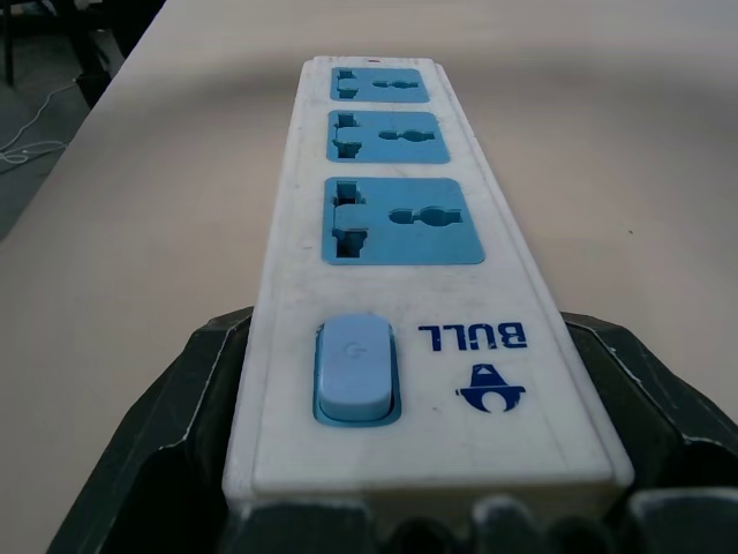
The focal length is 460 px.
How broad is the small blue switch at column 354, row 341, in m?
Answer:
0.011
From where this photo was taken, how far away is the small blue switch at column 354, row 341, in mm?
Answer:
68
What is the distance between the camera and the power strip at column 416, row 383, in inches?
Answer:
2.6
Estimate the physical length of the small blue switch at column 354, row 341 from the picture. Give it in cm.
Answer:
1.6
